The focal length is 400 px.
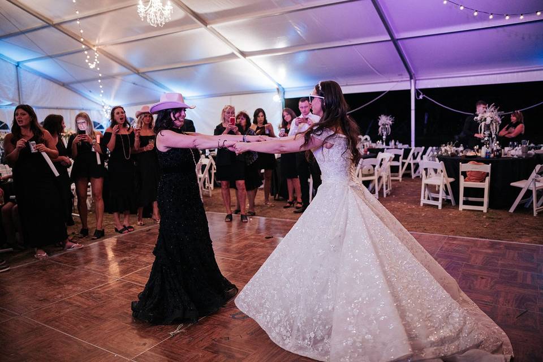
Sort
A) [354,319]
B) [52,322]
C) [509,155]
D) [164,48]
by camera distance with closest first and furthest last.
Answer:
[354,319] → [52,322] → [509,155] → [164,48]

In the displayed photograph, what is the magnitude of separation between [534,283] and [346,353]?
2.21 meters

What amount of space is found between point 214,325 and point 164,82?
471 inches

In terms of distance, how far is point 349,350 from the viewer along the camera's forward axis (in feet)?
6.65

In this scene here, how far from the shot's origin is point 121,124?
524cm

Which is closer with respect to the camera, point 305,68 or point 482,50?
point 482,50

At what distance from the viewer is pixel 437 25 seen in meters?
8.38

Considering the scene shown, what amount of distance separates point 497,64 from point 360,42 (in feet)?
11.3

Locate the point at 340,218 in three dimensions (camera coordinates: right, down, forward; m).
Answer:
(0.41, 0.22, 2.37)

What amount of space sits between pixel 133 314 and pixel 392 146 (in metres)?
9.60

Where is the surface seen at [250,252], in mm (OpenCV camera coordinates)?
(-236, 795, 4422)

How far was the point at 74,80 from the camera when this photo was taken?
544 inches

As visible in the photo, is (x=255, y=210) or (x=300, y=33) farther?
(x=300, y=33)

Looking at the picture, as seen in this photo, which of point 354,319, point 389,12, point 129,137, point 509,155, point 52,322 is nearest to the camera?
point 354,319

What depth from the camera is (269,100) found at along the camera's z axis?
13.0 metres

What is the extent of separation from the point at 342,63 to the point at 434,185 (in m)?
4.02

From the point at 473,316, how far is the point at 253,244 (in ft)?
8.91

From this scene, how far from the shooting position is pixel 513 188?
252 inches

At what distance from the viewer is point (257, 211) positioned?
268 inches

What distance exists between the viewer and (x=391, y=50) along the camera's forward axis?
9461mm

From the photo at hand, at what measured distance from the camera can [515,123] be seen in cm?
805

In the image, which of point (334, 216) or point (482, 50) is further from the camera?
point (482, 50)

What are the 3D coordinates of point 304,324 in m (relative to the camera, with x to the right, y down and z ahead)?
(0.19, 0.83, 2.30)
